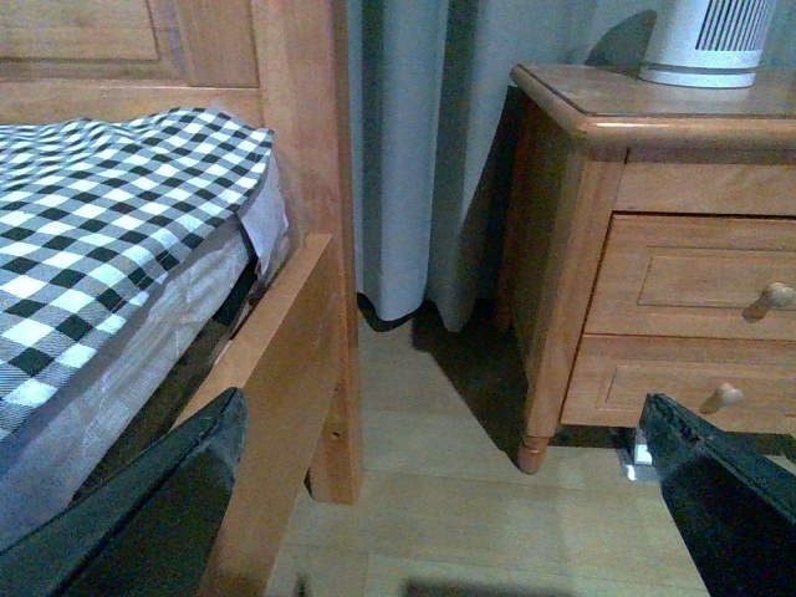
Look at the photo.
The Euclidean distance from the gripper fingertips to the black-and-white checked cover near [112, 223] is 0.205 metres.
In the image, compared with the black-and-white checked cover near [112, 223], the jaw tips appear lower.
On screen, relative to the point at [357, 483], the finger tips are higher.
